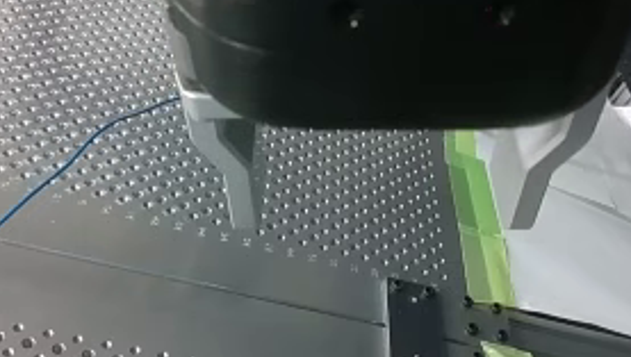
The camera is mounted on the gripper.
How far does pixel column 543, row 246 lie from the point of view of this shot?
Roughly 0.736 meters
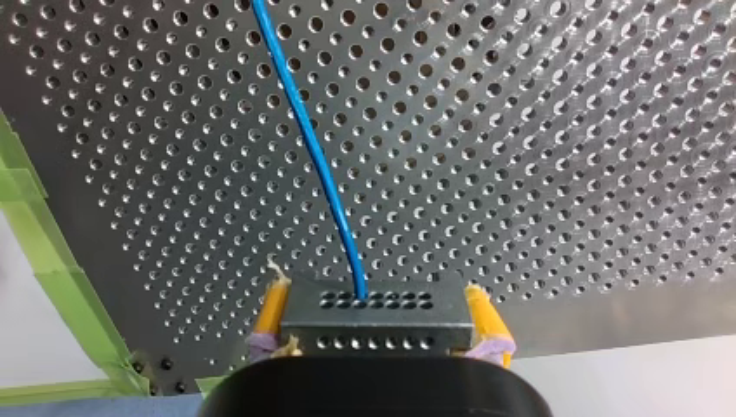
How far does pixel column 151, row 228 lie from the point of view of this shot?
Roughly 0.397 meters
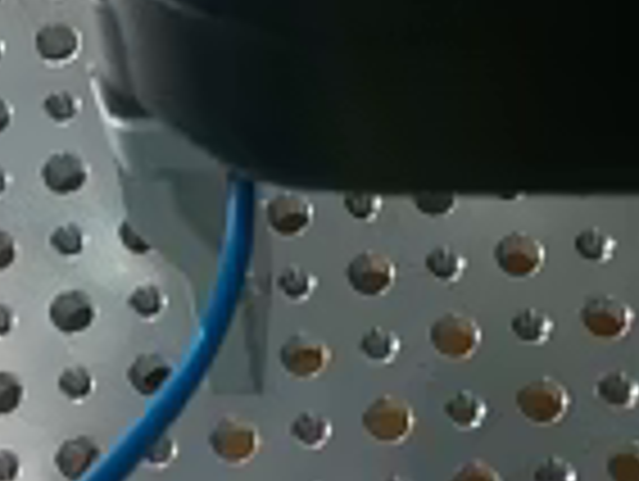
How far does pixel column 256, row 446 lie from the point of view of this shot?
Roughly 0.247 meters
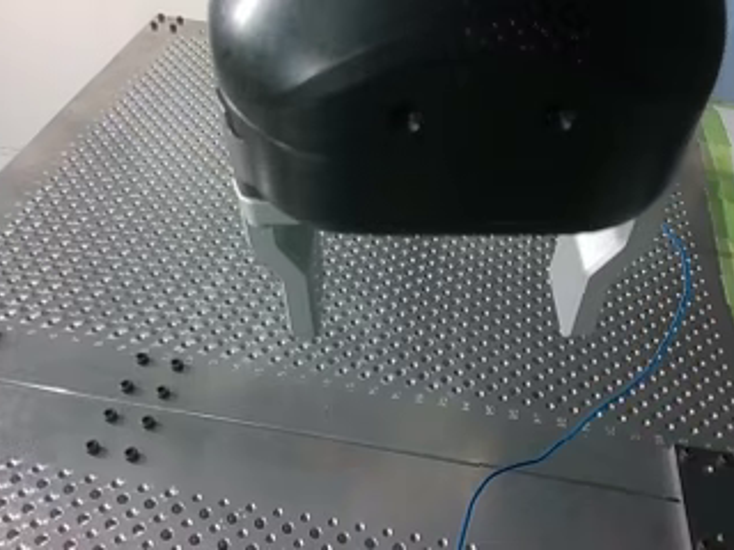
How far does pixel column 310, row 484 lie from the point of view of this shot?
Roughly 0.520 meters
